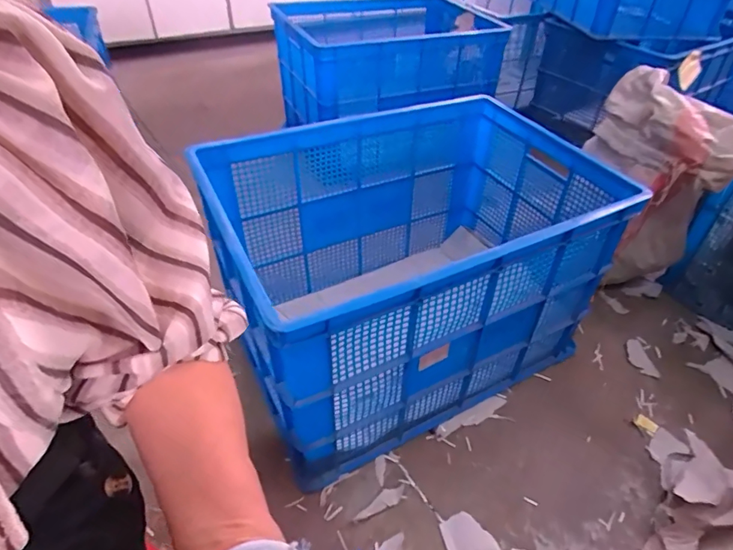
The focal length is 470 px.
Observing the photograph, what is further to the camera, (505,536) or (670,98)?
(670,98)

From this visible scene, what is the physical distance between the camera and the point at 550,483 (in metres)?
0.977

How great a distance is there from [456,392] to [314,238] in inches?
21.53

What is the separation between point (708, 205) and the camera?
1.219 m

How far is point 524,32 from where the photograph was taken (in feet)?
7.035

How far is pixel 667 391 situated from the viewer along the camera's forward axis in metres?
1.126

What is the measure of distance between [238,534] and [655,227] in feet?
4.051

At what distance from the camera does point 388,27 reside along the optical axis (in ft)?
7.127

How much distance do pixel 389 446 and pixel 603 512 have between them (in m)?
0.467

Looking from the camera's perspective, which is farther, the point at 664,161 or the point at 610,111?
the point at 610,111

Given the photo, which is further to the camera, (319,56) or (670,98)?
(319,56)

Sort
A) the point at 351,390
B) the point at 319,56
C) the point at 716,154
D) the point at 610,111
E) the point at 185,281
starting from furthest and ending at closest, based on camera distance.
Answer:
the point at 319,56 → the point at 610,111 → the point at 716,154 → the point at 351,390 → the point at 185,281

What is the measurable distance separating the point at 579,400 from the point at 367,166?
816 mm

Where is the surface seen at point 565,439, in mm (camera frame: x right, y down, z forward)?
(472, 389, 1067)

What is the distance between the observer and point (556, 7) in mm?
2056

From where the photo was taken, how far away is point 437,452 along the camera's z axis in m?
1.025

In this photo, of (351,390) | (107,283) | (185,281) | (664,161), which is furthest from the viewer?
(664,161)

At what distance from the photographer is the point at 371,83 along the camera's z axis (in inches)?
65.40

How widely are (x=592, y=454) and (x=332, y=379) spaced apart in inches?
26.95

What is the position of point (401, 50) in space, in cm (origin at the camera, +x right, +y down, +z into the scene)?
(12.8, -80.4, 166.1)

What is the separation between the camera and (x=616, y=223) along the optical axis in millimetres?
880

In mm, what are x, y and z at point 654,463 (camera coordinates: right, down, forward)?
(643, 421, 989)

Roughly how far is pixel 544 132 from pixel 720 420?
0.825 meters
